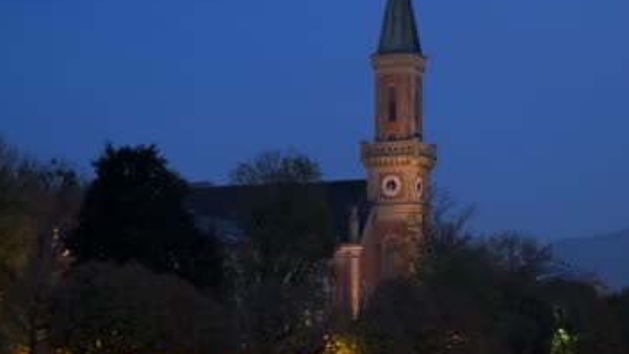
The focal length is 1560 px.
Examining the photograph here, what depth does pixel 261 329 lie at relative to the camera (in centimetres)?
6242

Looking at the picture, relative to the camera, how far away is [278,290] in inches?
2536

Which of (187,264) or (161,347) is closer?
(161,347)

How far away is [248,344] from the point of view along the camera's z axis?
61913mm

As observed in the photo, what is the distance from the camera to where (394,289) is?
7602cm

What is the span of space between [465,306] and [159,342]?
27.9 m

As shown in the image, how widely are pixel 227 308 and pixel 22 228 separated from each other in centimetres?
2004

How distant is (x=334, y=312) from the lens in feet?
229

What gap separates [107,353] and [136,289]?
2442 millimetres

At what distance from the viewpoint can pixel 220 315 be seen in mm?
57092

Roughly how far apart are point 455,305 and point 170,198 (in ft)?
50.8

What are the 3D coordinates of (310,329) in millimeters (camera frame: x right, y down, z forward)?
(-147, 6305, 64170)

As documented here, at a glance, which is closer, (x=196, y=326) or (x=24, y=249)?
(x=196, y=326)

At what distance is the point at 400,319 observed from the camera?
73229 millimetres

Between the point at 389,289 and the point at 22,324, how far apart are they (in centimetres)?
2487

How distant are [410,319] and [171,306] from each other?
21.0 metres

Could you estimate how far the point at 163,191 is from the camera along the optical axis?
72.5 metres

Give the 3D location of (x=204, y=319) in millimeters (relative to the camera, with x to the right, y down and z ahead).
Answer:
(-3959, 5108, 55941)

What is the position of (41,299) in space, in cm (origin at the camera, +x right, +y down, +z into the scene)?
(-955, 431, 5479)

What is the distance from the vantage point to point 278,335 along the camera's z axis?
62623 millimetres

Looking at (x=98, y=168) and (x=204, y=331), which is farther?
(x=98, y=168)
